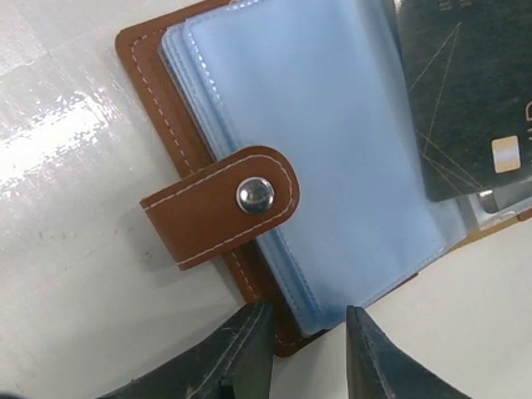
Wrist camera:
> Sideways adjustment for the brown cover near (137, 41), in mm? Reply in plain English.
The side-to-side move that centers the gripper on the brown cover near (137, 41) is 43 millimeters to the left.
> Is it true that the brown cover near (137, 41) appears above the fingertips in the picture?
Yes.
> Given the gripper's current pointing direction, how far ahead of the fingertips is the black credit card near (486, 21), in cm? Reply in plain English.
The fingertips would draw level with the black credit card near (486, 21) after a forward move of 6.1 centimeters.
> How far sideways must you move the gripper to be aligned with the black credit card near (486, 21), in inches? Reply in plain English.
Laterally, the black credit card near (486, 21) lies away from the gripper tips by 2.1 inches to the right.
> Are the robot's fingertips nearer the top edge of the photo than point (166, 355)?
Yes.
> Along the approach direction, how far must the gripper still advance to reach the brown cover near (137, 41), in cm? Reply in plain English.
Along where the gripper points, the separation between its tips and the brown cover near (137, 41) is 4.1 centimeters.
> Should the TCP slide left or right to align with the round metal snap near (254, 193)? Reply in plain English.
Compared with the jaws, the round metal snap near (254, 193) is off to the left.
